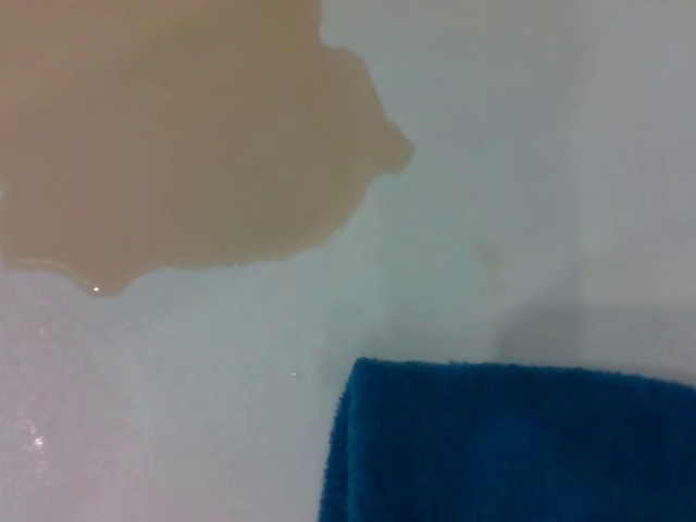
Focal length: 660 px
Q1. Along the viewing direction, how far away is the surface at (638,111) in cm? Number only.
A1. 22.1

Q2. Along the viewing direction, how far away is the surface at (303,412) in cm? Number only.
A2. 19.5

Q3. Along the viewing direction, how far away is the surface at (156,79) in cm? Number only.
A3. 20.9

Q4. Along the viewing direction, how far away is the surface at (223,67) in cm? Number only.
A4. 21.2

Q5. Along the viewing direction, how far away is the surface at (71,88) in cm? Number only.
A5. 20.7

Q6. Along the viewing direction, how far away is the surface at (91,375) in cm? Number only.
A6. 19.2

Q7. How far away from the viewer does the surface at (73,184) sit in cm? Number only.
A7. 20.1

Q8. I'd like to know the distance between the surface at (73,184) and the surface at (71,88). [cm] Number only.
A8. 3.1

